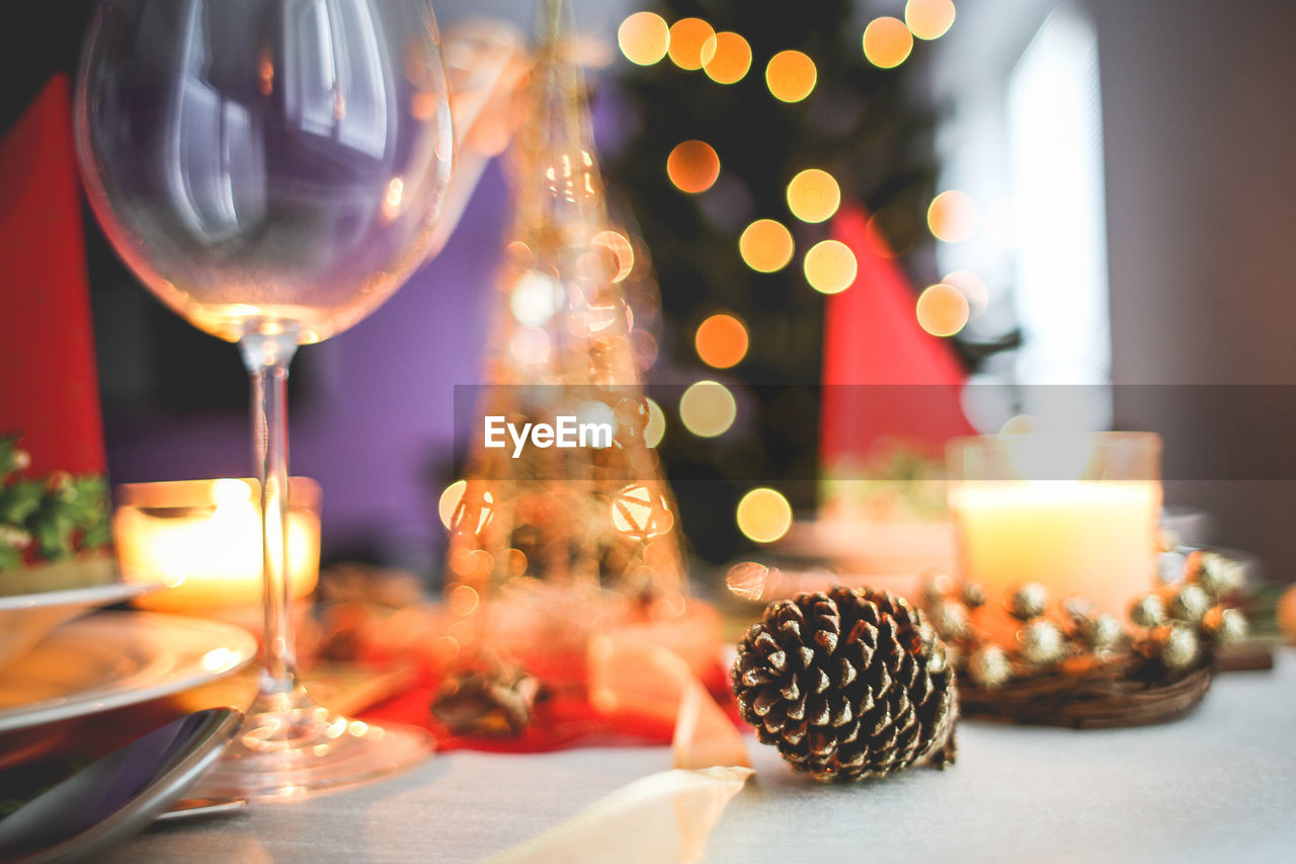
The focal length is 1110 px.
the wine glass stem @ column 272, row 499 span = 10 centimeters
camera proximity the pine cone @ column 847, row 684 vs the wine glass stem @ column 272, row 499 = the pine cone
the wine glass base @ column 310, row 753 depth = 30 centimeters
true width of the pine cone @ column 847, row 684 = 6 centimeters
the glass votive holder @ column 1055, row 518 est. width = 7 centimeters
